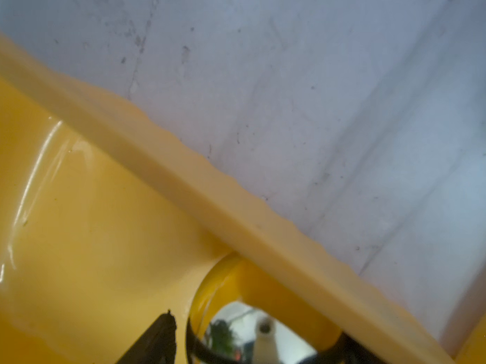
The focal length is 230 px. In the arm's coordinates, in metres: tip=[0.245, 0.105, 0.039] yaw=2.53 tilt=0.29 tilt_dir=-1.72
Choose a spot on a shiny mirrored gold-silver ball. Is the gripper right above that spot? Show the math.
Shiny mirrored gold-silver ball: at (251, 363)
Going straight down, the gripper lands at: (256, 326)
Error right in the picture ~ 0.000 m
Error up in the picture ~ 0.003 m
Picture right, in the arm's axes = (cos(yaw), sin(yaw)) = (cos(2.53), sin(2.53)) = (-0.819, 0.574)
Picture up, in the arm's axes = (-sin(yaw), cos(yaw)) = (-0.574, -0.819)
Move = error right * picture right + error up * picture up = 0.000 * (-0.819, 0.574) + 0.003 * (-0.574, -0.819) = (-0.002, -0.002) m
New position = tip + move = (0.245, 0.105) + (-0.002, -0.002) = (0.243, 0.103) m
Length of the move = sqrt((-0.002)**2 + (-0.002)**2) = 0.003 m
Lined up (within 0.02 m)? 0.003 < 0.02, so yes
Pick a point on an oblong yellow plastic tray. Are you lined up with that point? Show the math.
Oblong yellow plastic tray: at (33, 204)
Going straight down, the gripper lands at: (256, 326)
Error right in the picture ~ -0.121 m
Error up in the picture ~ 0.037 m
Picture right, in the arm's axes = (cos(yaw), sin(yaw)) = (cos(2.53), sin(2.53)) = (-0.819, 0.574)
Picture up, in the arm's axes = (-sin(yaw), cos(yaw)) = (-0.574, -0.819)
Move = error right * picture right + error up * picture up = -0.121 * (-0.819, 0.574) + 0.037 * (-0.574, -0.819) = (0.078, -0.100) m
New position = tip + move = (0.245, 0.105) + (0.078, -0.100) = (0.323, 0.005) m
Length of the move = sqrt(0.078**2 + (-0.100)**2) = 0.127 m
Lined up (within 0.02 m)? 0.127 >= 0.02, so no
